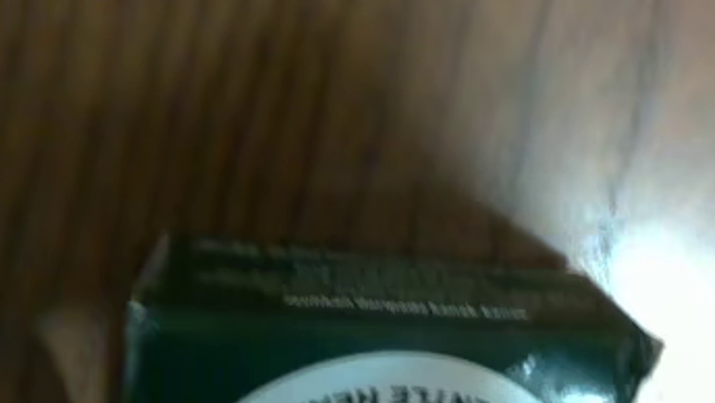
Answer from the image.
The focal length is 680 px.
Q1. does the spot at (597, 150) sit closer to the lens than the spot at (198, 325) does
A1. no

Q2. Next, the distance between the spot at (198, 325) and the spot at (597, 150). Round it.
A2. about 6 centimetres

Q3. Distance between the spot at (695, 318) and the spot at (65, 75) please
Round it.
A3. about 10 centimetres

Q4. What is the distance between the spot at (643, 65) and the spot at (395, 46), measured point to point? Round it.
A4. about 4 centimetres

